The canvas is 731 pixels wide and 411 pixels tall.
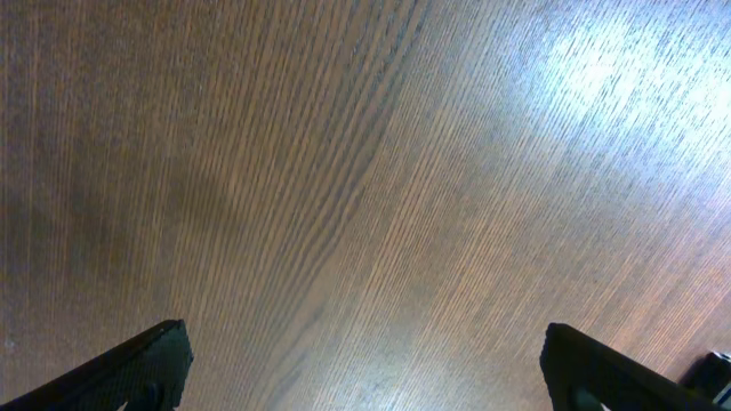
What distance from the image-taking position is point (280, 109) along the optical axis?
0.556 ft

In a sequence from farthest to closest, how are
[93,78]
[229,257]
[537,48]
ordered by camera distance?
1. [229,257]
2. [537,48]
3. [93,78]

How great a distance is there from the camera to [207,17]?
0.151m

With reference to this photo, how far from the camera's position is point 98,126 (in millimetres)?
161

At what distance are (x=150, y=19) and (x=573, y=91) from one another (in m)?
0.197

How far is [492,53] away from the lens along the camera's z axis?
0.173m

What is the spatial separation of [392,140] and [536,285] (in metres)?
0.136

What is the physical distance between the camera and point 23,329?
7.68 inches

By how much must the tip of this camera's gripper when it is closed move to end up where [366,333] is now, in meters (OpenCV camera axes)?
(0.003, 0.045, 0.134)

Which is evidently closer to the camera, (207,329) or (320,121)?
(320,121)

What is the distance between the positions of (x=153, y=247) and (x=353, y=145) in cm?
11.4

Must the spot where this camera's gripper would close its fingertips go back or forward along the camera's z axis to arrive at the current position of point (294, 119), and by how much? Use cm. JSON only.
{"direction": "forward", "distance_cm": 7.7}

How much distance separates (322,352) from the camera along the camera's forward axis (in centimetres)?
23.0

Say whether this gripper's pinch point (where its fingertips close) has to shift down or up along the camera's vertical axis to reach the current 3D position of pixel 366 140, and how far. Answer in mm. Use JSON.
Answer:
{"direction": "up", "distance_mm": 66}

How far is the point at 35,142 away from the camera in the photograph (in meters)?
0.160

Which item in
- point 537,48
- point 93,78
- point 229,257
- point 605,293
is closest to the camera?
point 93,78

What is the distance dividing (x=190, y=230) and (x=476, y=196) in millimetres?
151

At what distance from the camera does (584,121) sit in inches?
7.60

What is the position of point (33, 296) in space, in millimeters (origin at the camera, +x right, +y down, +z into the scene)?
(-169, 47, 188)

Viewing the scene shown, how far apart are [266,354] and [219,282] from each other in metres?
0.058

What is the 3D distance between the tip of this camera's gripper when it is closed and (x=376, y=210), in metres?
0.107

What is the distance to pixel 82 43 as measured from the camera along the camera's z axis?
149 mm

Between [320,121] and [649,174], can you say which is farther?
[649,174]

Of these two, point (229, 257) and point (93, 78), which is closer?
point (93, 78)

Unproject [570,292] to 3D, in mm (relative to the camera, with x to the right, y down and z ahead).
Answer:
(136, 58, 240)

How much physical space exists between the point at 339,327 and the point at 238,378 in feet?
0.237

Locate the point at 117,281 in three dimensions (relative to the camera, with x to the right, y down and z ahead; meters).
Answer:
(-0.128, 0.040, 0.192)
